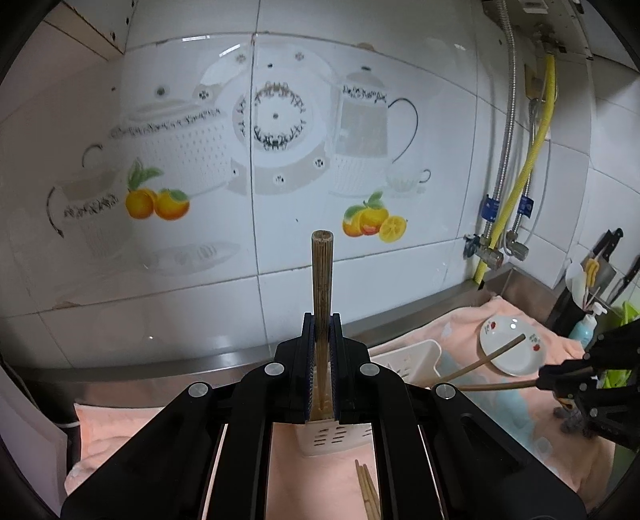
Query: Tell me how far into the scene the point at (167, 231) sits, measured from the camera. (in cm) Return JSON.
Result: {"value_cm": 20.0}
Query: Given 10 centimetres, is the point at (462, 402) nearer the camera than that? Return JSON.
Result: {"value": true}
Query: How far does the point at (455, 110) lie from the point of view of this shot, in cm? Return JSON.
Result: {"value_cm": 26.3}
